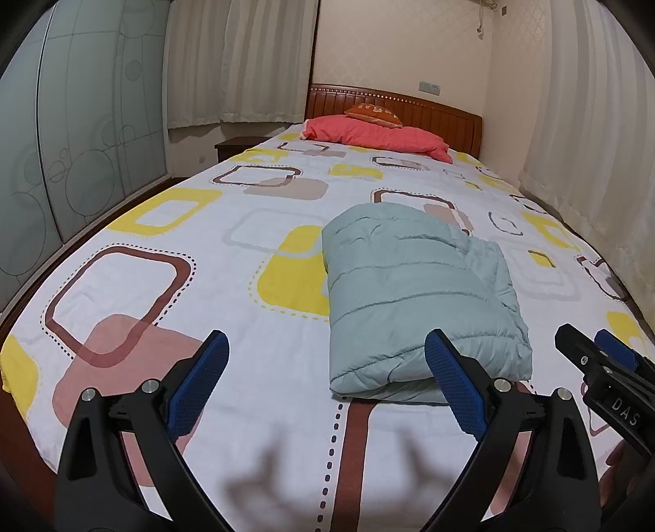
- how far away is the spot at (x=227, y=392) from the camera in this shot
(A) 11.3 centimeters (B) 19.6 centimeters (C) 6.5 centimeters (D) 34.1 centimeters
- B
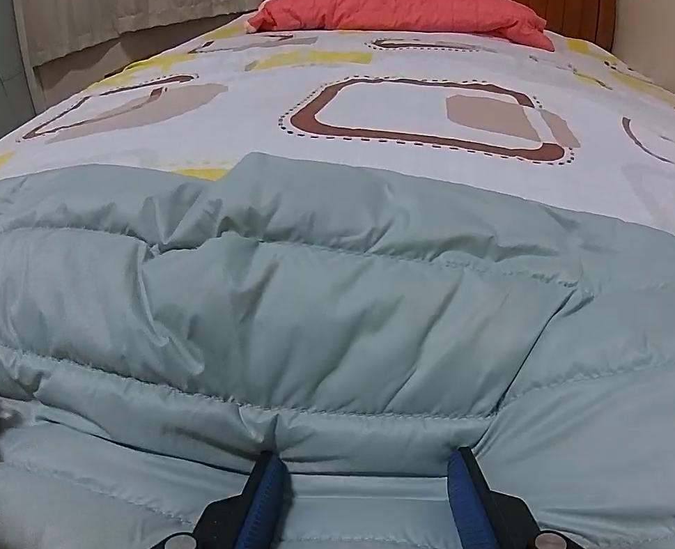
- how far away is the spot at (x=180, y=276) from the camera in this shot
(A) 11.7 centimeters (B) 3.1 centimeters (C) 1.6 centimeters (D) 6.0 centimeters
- A
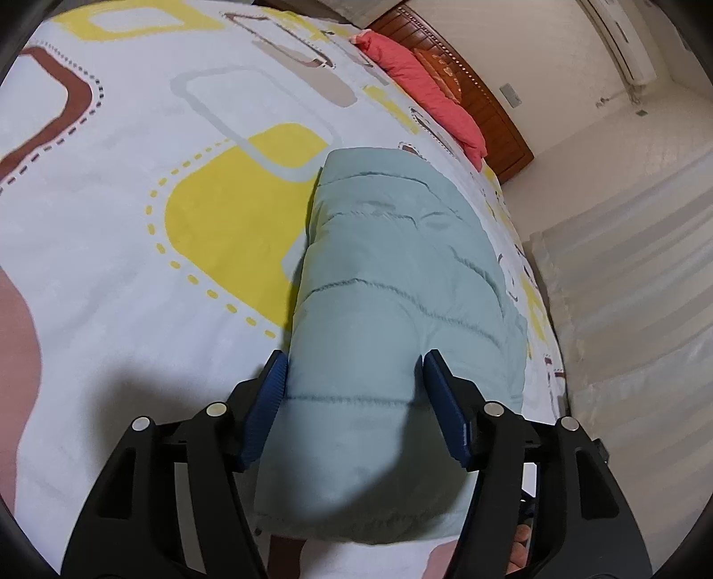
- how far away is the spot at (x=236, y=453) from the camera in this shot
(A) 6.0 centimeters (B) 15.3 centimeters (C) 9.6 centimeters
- A
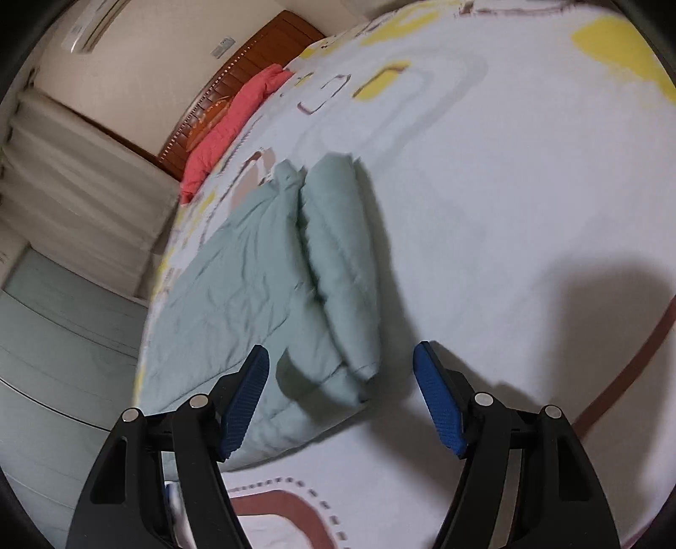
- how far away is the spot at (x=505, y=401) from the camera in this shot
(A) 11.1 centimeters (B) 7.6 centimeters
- B
